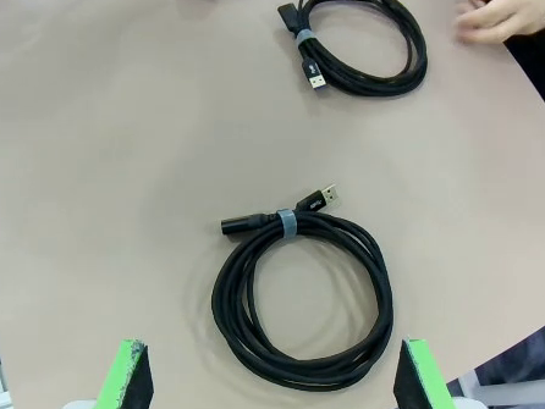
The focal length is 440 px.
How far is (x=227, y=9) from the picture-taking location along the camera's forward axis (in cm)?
44.5

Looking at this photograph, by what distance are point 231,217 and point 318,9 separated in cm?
26.5

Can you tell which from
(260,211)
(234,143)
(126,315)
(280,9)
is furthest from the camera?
(280,9)

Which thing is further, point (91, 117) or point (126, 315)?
point (91, 117)

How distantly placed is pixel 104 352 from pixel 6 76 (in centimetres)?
30.5

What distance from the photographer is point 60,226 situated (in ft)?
1.093

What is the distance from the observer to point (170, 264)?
329 millimetres

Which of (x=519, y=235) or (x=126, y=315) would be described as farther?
(x=519, y=235)

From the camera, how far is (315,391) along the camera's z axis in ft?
0.984

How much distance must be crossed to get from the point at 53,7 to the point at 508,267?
549mm

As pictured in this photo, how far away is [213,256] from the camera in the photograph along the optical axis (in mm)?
335

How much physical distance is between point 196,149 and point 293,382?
0.673 feet

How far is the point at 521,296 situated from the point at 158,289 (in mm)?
309

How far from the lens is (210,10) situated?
17.45 inches

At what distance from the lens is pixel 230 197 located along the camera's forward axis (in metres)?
0.356

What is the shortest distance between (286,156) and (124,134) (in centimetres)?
14.3

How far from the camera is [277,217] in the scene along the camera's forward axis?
0.333 meters

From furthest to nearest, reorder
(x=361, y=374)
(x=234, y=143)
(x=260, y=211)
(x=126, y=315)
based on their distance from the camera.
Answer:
(x=234, y=143) → (x=260, y=211) → (x=126, y=315) → (x=361, y=374)

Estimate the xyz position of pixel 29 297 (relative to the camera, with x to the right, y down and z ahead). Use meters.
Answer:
(-0.191, 0.070, 0.307)

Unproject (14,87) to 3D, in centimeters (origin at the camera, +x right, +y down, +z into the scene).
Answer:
(-25.9, -12.5, 38.7)

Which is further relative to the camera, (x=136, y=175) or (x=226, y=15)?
(x=226, y=15)

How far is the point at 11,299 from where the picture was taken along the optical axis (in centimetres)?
30.5

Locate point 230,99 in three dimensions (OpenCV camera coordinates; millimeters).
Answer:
(-38, -96, 396)
